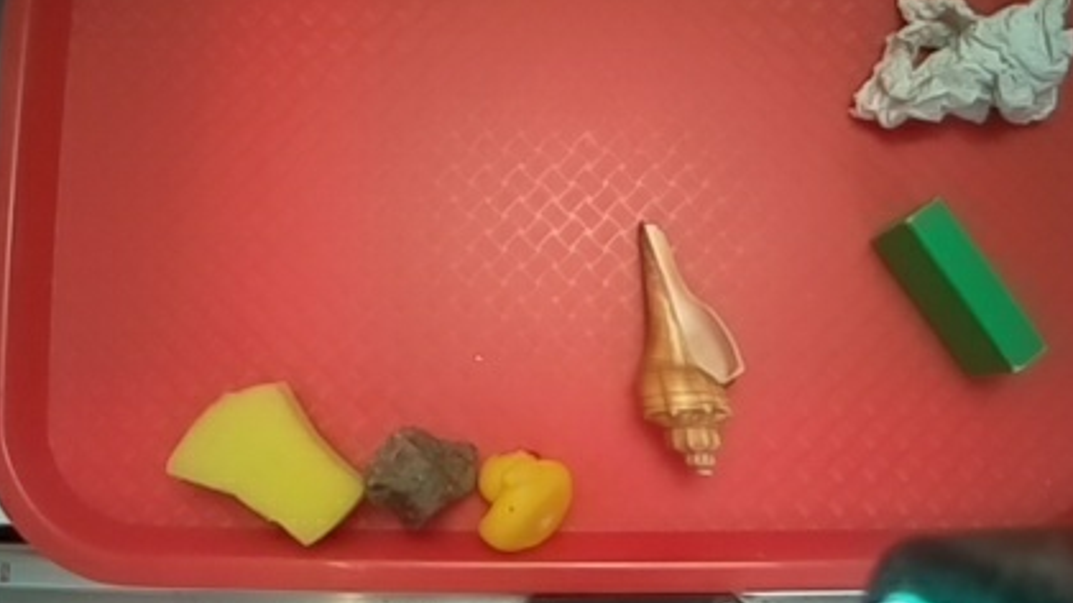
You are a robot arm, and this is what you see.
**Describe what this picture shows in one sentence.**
Several small objects, including a spiral shell, a block and some crumpled paper, lie spread out on a red tray.

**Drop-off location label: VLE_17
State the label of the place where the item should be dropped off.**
VLE_17

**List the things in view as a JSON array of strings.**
["red tray", "yellow sponge-like piece", "grey rock", "yellow rubber duck", "brown seashell", "green block", "crumpled white paper"]

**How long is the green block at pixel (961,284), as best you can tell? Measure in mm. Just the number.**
59

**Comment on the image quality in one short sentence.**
The image is slightly soft, with a patch of glare near the middle of the tray.

